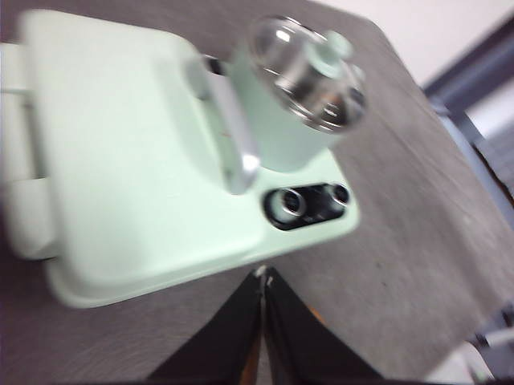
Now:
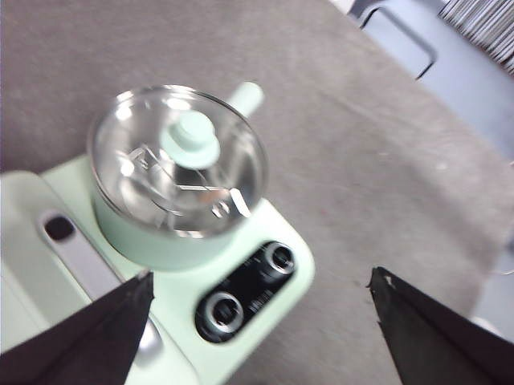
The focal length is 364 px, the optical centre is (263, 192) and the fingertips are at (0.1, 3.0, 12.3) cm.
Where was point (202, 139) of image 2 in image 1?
[340, 53]
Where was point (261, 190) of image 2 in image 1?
[352, 121]
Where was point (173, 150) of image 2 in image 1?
[311, 54]
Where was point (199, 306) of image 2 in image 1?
[269, 195]
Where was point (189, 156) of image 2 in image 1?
[321, 64]
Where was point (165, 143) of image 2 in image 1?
[308, 47]
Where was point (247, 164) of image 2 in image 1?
[342, 101]
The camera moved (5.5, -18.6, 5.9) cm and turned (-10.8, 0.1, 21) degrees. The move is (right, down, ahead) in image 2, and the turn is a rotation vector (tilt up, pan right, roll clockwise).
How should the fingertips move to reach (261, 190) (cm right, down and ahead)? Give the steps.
Match in image 1: (352, 121)
Lens distortion: small
Without the rotation = (352, 121) rotated by (10.8, -0.1, -21) degrees = (311, 18)
Shift in y = 18 - 190 = -172 px
Pixels from centre = 18 - 192 = -174 px
Depth = (focal length · move down - pixels from centre · move ahead) / shift = (364 · (-18.6) - (-174) · 5.9) / (-172) = (-6770.4 - (-1026.6)) / (-172) = -5743.8 / (-172) = 33.4 cm
Right of the camera = (x - centre x) · depth / focal length = (261 - 263) · 33.4 / 364 = -0.2 cm
Down from the camera = (y - centre y) · depth / focal length = (190 - 192) · 33.4 / 364 = -0.2 cm
Offset = (right, down, depth) - fingertips = (-0.2, -0.2, 33.4) - (0.1, 3.0, 12.3) = (-0.3, -3.2, 21.1) cm
Between the fingers? no
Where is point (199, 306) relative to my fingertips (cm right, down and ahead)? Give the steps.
Match in image 1: (269, 195)
Lens distortion: small
Without the rotation = (269, 195) rotated by (10.8, -0.1, -21) degrees = (257, 125)
Shift in y = 125 - 306 = -181 px
Pixels from centre = 125 - 192 = -67 px
Depth = (focal length · move down - pixels from centre · move ahead) / shift = (364 · (-18.6) - (-67) · 5.9) / (-181) = (-6770.4 - (-395.3)) / (-181) = -6375.1 / (-181) = 35.2 cm
Right of the camera = (x - centre x) · depth / focal length = (199 - 263) · 35.2 / 364 = -6.2 cm
Down from the camera = (y - centre y) · depth / focal length = (306 - 192) · 35.2 / 364 = 11.0 cm
Offset = (right, down, depth) - fingertips = (-6.2, 11.0, 35.2) - (0.1, 3.0, 12.3) = (-6.3, 8.0, 22.9) cm
Between the fingers? no
